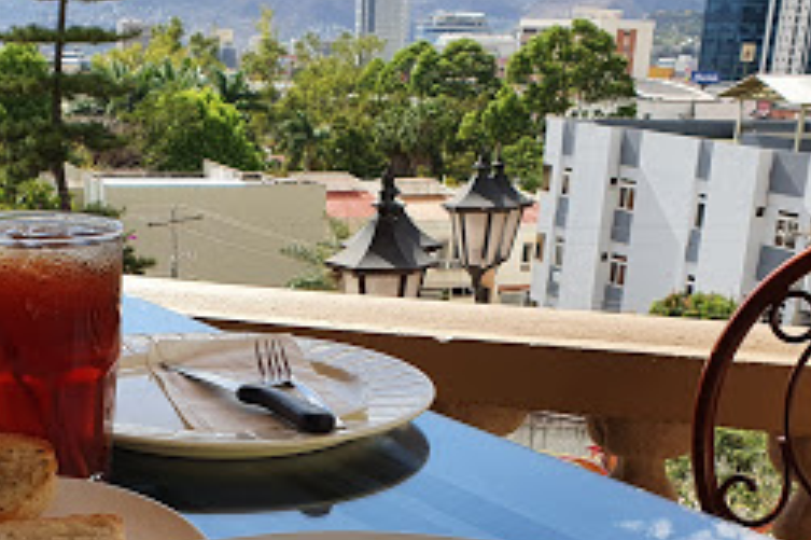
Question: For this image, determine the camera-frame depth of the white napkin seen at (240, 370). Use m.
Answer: 1.073

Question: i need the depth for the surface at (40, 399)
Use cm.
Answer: 90.7

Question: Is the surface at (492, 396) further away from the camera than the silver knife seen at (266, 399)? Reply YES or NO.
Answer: YES

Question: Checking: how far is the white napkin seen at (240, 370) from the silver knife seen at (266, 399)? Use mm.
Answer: 90

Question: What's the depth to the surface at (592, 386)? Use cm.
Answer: 156.3

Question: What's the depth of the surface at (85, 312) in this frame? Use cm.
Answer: 89.4

